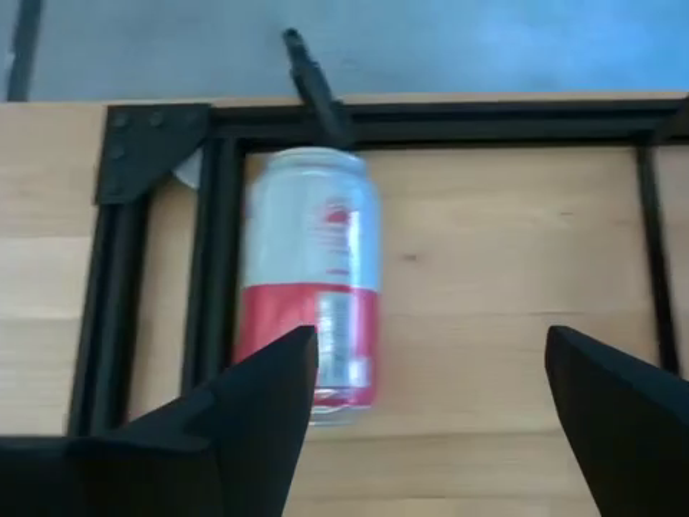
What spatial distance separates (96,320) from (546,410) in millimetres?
246

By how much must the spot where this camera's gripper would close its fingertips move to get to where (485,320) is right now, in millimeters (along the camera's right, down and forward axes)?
(58, 14, 143)

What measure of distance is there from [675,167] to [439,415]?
0.201 meters

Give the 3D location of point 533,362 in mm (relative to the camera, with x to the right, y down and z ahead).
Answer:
(102, 56, 243)

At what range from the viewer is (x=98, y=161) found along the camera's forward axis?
0.924ft

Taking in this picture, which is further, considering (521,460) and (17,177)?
(17,177)

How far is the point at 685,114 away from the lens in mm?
227

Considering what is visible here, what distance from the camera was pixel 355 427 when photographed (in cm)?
24.6

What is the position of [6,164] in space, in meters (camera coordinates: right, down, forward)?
(-0.206, -0.058, 0.304)

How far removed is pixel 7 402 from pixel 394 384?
0.687ft

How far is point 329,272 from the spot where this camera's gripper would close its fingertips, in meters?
0.119

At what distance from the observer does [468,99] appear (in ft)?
0.908

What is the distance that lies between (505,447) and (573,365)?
17.0 cm

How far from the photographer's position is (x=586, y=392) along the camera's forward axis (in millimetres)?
83

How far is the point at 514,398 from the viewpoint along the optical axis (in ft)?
0.786

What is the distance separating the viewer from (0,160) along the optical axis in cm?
30.5

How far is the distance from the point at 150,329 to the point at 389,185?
0.524 feet

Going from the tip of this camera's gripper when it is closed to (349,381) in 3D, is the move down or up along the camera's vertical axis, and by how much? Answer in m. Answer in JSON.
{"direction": "down", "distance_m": 0.036}

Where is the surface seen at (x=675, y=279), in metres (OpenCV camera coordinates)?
(0.186, 0.012, 0.243)

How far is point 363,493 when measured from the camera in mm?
238

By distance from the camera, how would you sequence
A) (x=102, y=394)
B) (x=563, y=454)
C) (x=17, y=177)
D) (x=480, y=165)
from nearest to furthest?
(x=563, y=454)
(x=102, y=394)
(x=480, y=165)
(x=17, y=177)

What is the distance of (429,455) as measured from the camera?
238mm

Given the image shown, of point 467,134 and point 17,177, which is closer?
point 467,134

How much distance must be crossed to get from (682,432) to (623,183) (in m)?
0.244

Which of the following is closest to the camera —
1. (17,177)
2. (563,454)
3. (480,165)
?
(563,454)

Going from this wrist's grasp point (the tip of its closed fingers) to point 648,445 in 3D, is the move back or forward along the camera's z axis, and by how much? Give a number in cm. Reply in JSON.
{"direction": "back", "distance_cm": 4.2}
